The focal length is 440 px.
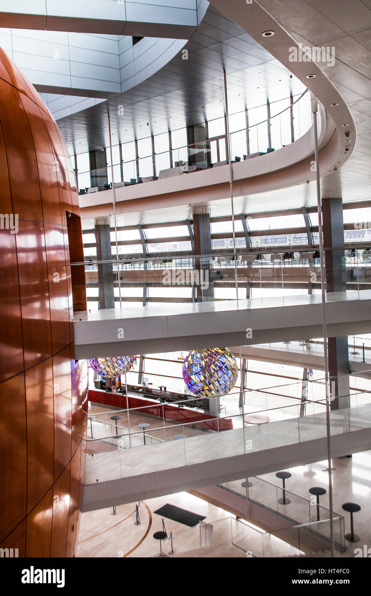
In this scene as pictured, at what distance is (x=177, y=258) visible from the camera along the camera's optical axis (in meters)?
7.90

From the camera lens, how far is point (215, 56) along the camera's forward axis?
9.75 meters

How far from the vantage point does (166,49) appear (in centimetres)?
999

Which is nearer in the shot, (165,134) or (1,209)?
(1,209)

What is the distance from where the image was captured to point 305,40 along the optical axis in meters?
3.54

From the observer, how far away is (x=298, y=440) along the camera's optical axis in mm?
8703

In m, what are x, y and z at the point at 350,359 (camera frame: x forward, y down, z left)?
(15.08, 2.13, -5.68)

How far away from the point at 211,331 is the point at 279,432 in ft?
9.23

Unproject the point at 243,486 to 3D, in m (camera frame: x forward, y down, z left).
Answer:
(12.69, 5.46, -1.67)

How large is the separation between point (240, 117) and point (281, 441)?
12.6 meters

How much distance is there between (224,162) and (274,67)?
2.95m

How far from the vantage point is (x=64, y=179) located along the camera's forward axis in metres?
6.01

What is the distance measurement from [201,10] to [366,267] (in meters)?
5.66

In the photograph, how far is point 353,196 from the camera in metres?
14.3

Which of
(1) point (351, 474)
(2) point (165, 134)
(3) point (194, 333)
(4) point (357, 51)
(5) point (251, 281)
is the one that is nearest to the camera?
(4) point (357, 51)

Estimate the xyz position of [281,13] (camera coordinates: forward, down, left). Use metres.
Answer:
(3.07, -1.99, -0.67)

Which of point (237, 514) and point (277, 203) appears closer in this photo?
point (237, 514)

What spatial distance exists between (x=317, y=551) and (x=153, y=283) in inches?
273

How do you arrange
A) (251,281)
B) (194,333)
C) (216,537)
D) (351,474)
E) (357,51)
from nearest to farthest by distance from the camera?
(357,51), (194,333), (251,281), (216,537), (351,474)

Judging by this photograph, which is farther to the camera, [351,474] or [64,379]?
[351,474]

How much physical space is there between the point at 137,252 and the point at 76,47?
515 inches

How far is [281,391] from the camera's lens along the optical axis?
15453 mm

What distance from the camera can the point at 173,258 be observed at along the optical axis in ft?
26.0
